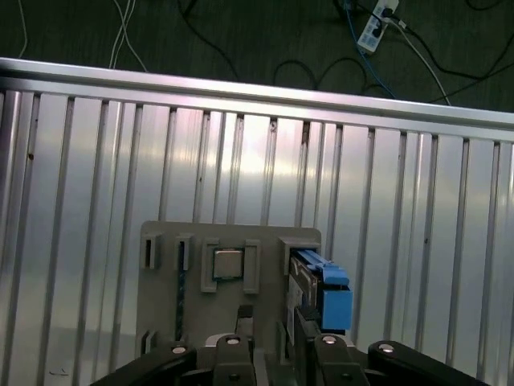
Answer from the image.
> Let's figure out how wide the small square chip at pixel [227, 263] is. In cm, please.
3.1
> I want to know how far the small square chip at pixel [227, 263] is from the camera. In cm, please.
35.6
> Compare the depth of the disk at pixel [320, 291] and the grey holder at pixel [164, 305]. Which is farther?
grey holder
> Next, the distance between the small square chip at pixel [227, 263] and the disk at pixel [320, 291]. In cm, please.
15.5
